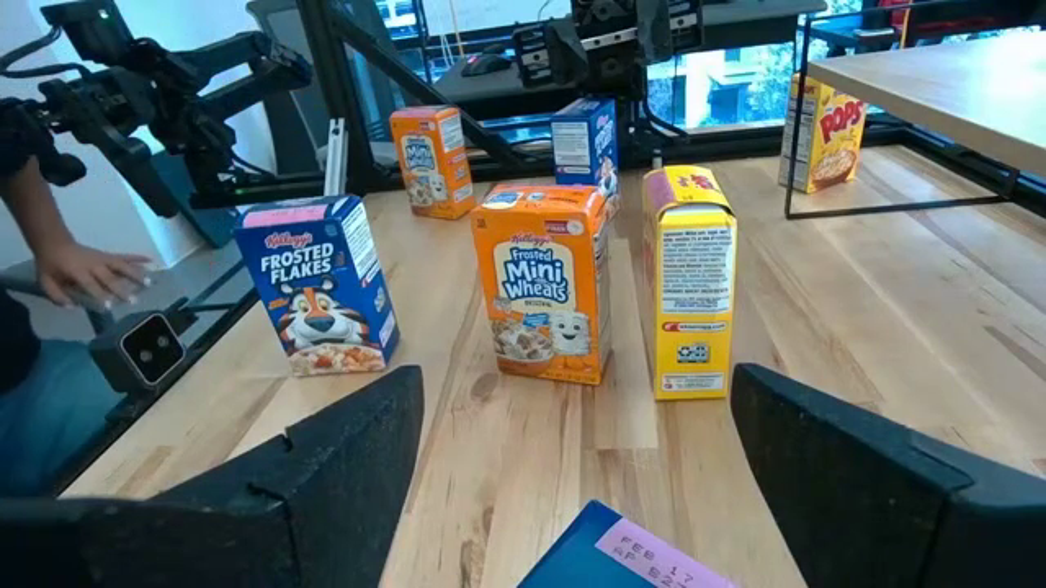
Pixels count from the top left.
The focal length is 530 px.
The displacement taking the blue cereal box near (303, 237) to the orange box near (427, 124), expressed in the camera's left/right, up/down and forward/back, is 30 mm to the right, 151 mm up and 248 mm forward.
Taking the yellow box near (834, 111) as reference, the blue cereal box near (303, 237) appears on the left side in the photo.
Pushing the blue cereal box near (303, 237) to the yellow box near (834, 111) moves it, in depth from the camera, farther
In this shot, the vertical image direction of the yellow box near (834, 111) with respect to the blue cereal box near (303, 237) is up.
